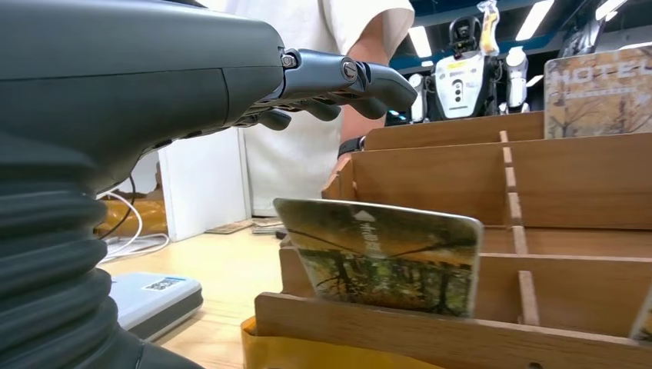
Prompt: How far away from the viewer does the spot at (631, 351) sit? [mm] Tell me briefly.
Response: About 80 mm.

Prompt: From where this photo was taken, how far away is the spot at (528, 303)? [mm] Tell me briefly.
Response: Around 96 mm.

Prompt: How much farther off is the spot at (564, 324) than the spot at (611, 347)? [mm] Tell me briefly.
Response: 24 mm behind.

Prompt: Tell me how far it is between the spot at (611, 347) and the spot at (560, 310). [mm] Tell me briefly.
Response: Somewhere around 24 mm.

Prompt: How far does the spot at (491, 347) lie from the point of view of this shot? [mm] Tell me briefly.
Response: About 93 mm.

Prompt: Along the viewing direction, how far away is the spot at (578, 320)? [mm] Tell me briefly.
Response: 104 mm.

